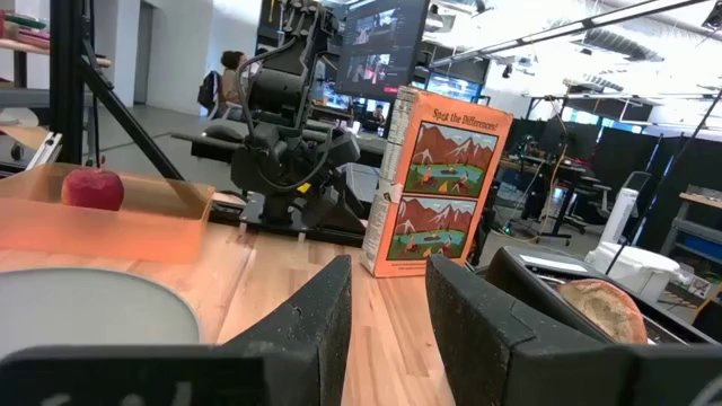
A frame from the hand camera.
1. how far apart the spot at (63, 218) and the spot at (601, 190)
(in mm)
5441 mm
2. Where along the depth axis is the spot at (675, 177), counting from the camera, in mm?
4278 mm
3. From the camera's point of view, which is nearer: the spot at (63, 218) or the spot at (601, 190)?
the spot at (63, 218)
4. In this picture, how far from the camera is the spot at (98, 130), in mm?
646 mm
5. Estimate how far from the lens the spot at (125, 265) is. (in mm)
468 mm
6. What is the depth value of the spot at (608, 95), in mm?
5036 mm
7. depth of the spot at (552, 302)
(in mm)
278 mm
